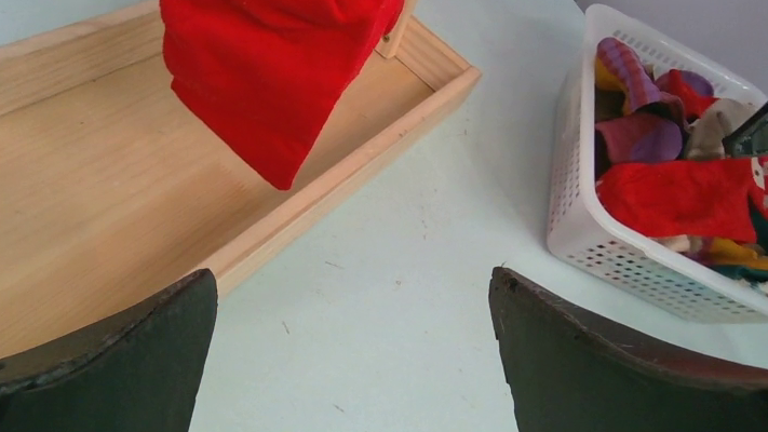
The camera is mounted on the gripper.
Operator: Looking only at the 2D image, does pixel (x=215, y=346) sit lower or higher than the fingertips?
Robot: lower
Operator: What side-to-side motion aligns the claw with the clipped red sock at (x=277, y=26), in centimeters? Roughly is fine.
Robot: 3 to the left
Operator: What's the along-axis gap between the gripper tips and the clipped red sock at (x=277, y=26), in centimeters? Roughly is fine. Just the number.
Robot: 9
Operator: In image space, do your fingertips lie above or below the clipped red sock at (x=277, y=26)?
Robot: below
